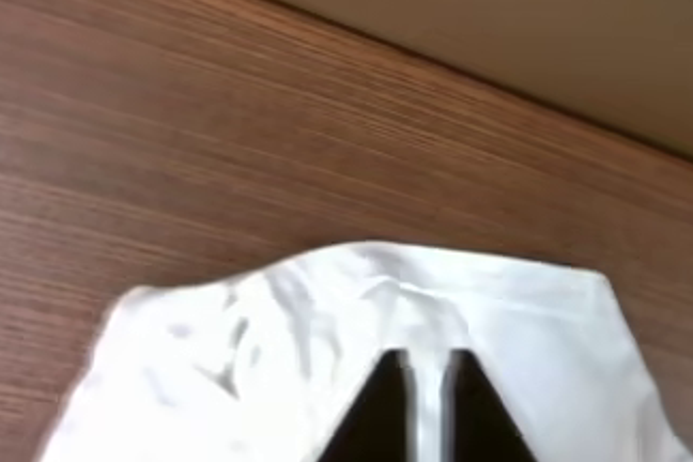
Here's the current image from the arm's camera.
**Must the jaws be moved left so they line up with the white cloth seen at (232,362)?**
yep

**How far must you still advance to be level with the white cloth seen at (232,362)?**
129 mm

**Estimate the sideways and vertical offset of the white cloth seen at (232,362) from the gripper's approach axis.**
left: 78 mm, down: 121 mm

